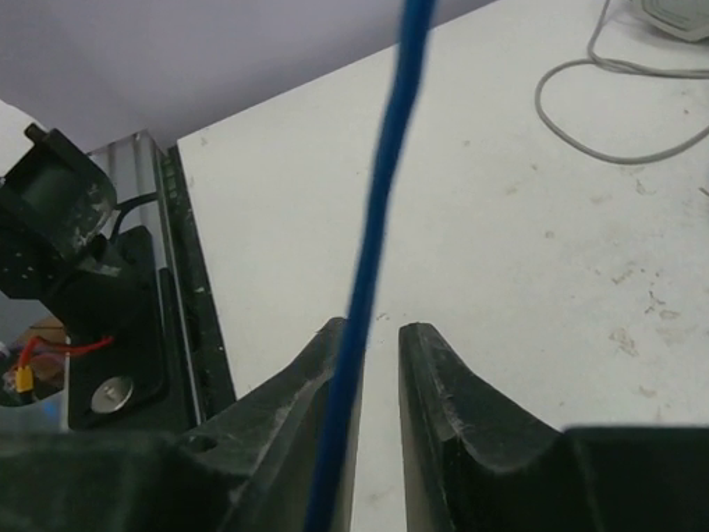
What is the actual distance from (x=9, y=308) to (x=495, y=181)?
430 mm

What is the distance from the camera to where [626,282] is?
37.1 centimetres

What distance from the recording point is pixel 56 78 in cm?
63.9

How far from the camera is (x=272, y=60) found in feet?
2.269

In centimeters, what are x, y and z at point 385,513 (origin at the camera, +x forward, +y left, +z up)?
(31.7, -1.6, -13.0)

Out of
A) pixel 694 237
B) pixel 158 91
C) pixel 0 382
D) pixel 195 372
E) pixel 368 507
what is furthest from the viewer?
pixel 158 91

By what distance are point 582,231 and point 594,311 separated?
0.070 metres

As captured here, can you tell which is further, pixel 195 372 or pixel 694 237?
pixel 195 372

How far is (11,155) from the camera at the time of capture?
14.67 inches

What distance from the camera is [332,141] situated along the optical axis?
0.583 metres

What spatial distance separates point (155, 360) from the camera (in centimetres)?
43.5

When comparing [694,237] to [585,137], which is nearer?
[694,237]

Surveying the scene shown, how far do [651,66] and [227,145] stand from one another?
16.35 inches

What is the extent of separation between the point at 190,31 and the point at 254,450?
2.151ft

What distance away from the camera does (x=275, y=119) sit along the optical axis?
2.128 feet

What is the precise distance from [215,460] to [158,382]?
377 millimetres

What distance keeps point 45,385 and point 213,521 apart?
1.520ft

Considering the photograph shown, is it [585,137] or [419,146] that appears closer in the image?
[585,137]

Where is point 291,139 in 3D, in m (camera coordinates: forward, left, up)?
(0.608, 0.062, 0.126)

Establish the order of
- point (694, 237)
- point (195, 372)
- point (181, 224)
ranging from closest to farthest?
point (694, 237) < point (195, 372) < point (181, 224)

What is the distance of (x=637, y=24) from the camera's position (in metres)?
0.570

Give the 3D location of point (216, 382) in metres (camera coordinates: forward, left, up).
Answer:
(0.419, 0.093, -0.079)

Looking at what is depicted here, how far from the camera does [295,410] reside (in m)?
0.088
